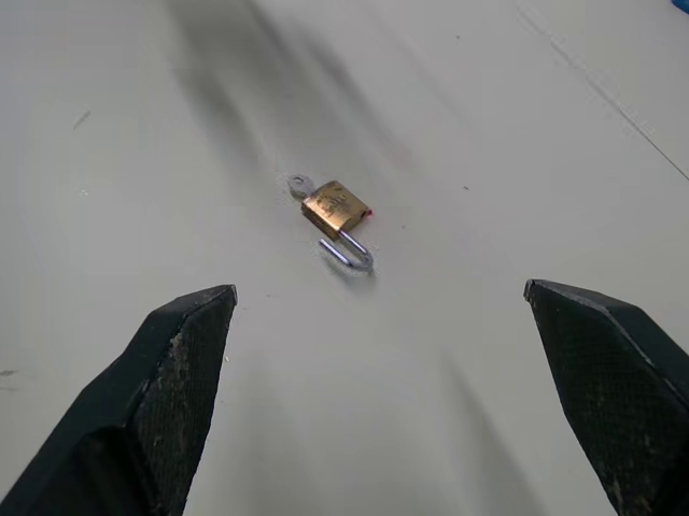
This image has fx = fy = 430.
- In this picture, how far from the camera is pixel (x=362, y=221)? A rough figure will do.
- The depth is 211 mm.
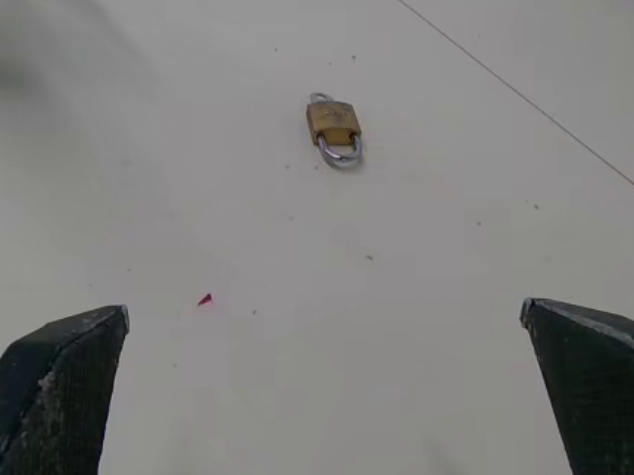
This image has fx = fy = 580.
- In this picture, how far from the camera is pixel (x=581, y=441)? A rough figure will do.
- The depth is 87 mm.
